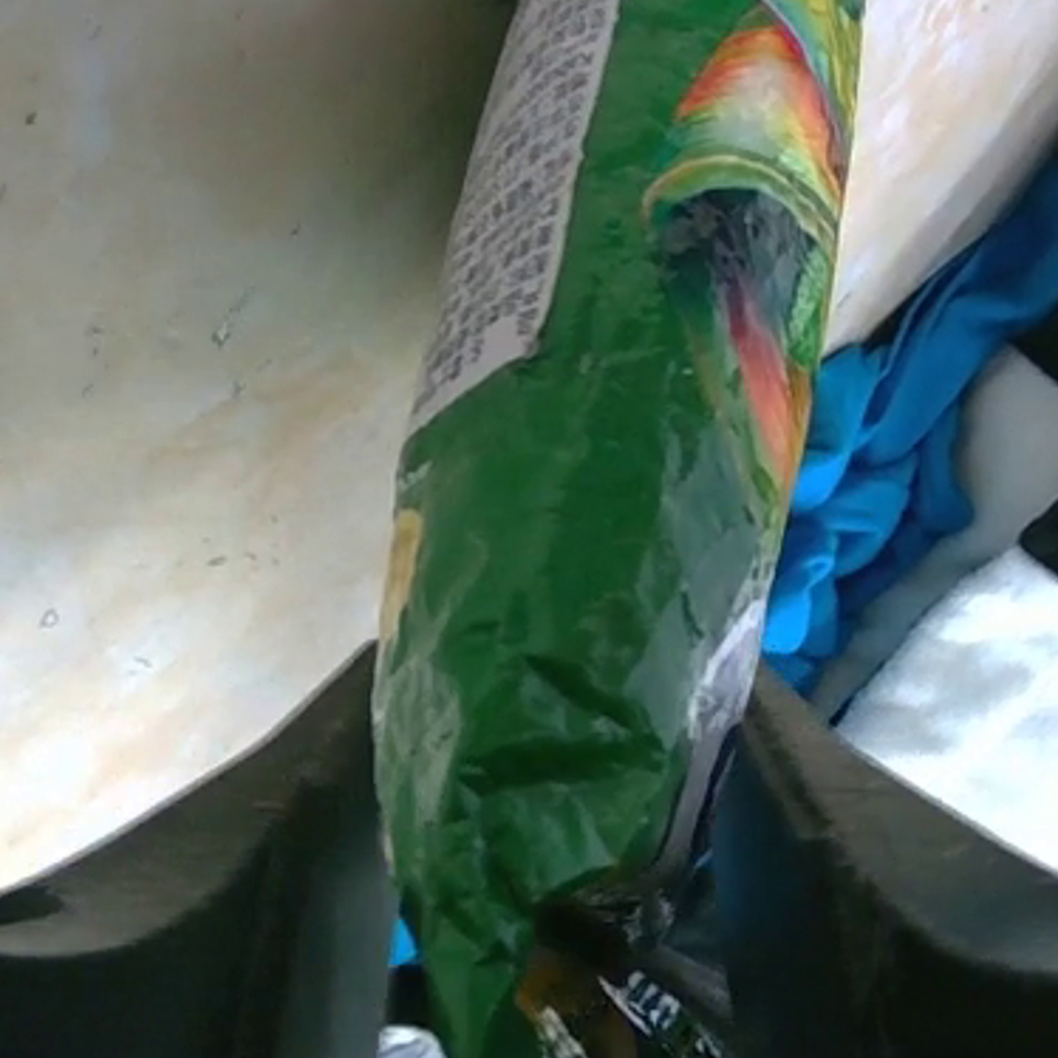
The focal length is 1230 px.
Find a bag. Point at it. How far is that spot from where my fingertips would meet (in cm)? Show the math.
Where the fingertips would meet: pixel (554, 670), depth ≈ 14.9 cm
Bag: pixel (609, 400), depth ≈ 9.2 cm
Ahead = object depth - fingertip depth = 9.2 - 14.9 = -5.7 cm
Right of the fingertips ≈ 0.4 cm
Down from the fingertips ≈ -2.8 cm
Distance = √(ahead² + right² + down²) = √((-5.7)² + 0.4² + (-2.8)²) = 6.4 cm
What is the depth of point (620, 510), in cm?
9.0
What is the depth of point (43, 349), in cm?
12.7
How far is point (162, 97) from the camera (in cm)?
11.8
